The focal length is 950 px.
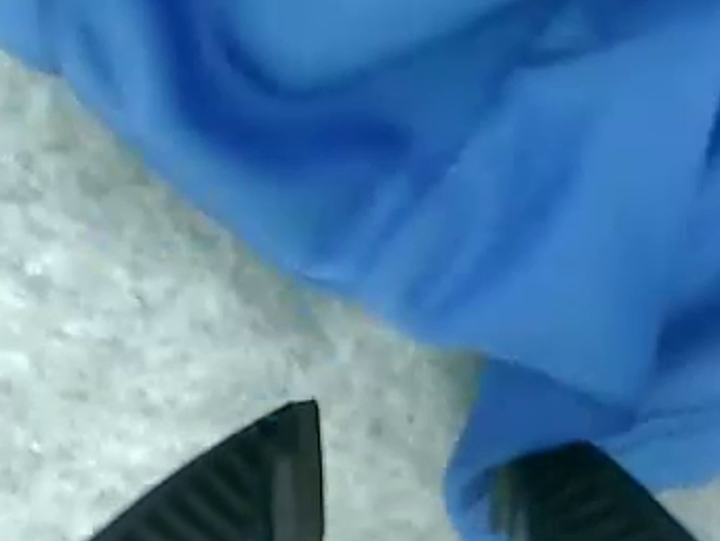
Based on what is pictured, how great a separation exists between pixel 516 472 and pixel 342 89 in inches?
2.06

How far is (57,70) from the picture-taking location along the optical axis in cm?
12.2

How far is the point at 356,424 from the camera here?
14.4cm

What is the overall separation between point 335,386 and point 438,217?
38mm

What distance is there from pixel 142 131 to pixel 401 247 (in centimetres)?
3.5

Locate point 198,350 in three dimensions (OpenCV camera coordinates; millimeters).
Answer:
(-24, 12, 140)

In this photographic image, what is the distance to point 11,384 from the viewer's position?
142 millimetres

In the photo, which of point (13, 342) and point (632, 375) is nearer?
point (632, 375)

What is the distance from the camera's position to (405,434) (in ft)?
0.474

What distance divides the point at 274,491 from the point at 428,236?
0.036m

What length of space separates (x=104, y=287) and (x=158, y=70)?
0.036 metres

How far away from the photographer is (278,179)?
0.121 meters

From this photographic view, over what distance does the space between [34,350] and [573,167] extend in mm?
82

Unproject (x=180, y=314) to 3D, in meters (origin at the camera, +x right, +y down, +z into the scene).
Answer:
(-0.026, 0.006, 0.138)

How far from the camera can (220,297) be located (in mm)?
137

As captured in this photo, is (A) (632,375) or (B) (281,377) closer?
(A) (632,375)

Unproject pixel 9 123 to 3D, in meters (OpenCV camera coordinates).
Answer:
(-0.047, -0.020, 0.128)

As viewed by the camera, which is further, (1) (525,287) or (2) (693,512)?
(2) (693,512)

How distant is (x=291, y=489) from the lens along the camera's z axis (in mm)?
118

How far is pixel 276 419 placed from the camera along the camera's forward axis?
4.95 inches

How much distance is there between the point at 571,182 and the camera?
11.2 cm
